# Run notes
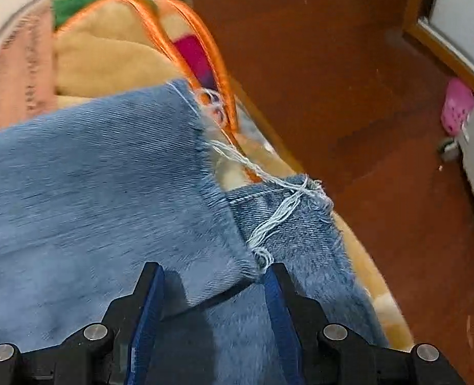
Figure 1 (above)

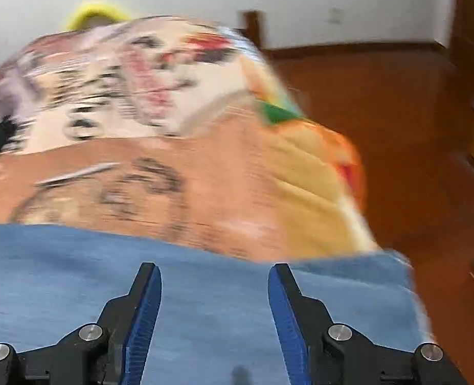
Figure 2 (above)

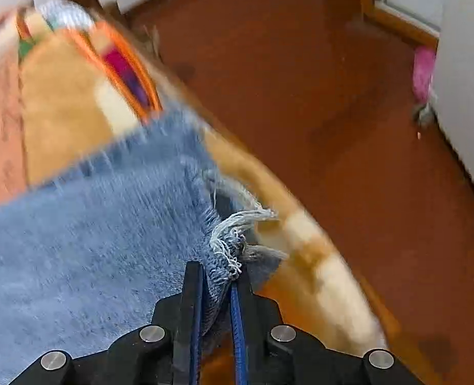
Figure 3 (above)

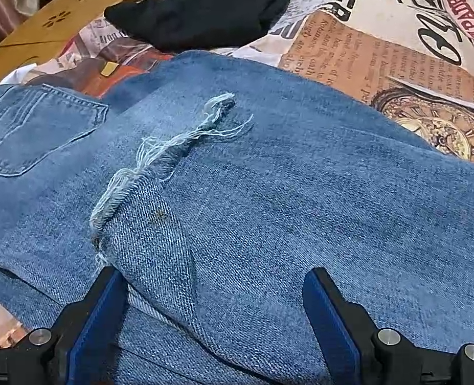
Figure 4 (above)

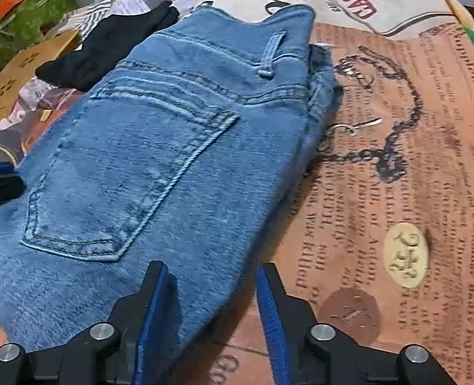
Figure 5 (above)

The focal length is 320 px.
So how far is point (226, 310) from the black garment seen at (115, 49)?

52.2 cm

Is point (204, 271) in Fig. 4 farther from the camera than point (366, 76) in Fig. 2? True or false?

false

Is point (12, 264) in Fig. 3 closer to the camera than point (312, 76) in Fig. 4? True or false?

true

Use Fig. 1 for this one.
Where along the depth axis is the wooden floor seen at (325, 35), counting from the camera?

94.9 cm

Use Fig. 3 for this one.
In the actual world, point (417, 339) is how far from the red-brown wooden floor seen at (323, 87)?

70.4 cm

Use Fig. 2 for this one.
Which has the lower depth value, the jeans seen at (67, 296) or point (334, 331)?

point (334, 331)

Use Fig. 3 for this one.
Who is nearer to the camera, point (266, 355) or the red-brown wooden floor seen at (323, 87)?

point (266, 355)

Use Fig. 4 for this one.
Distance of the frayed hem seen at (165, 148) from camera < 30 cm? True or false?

true

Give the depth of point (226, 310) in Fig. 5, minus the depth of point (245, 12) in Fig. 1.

-91.4 cm

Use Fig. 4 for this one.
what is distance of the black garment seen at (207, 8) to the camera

41.3 cm

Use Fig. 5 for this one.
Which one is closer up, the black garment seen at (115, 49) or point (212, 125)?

point (212, 125)

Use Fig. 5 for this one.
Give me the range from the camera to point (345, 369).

6.3 cm

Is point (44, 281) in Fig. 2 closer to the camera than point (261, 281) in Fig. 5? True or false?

false

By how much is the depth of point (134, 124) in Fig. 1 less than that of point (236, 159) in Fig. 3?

11.5 cm

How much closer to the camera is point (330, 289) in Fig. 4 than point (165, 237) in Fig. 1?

3.3 cm

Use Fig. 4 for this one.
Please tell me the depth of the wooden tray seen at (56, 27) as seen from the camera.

57.2 cm

